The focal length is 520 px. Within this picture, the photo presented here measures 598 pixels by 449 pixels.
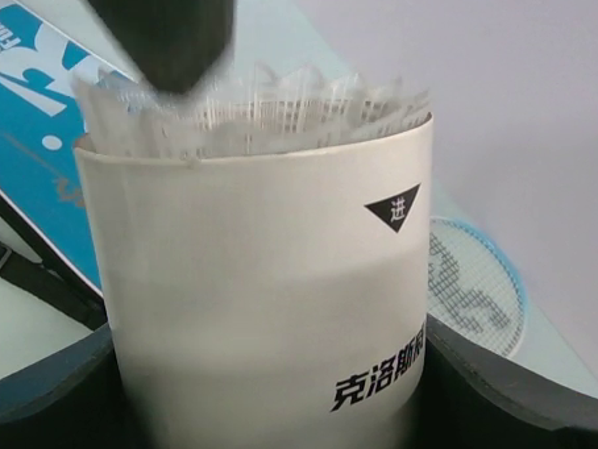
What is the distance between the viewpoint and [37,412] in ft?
0.226

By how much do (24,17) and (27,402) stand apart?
549 mm

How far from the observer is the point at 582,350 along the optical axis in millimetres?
654

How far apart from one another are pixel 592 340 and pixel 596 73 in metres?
0.320

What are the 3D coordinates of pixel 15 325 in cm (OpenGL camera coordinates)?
(-19.8, -7.0, -34.6)

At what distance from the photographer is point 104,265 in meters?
0.082

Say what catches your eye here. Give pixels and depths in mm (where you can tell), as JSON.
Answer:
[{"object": "white tube", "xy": [262, 302], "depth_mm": 74}, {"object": "shuttlecock", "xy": [290, 111]}]

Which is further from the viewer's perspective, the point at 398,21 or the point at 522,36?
the point at 398,21

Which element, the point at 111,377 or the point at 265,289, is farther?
the point at 111,377

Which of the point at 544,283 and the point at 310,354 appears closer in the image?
the point at 310,354

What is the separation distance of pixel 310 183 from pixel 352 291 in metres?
0.019

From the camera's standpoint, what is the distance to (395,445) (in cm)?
9.7

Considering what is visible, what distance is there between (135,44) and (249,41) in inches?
27.27

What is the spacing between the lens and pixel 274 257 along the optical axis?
7.2cm

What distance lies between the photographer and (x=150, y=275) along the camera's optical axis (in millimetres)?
75

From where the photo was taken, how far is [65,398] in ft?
0.253

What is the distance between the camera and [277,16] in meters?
0.808

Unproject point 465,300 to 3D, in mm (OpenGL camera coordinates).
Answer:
(195, -90, -608)
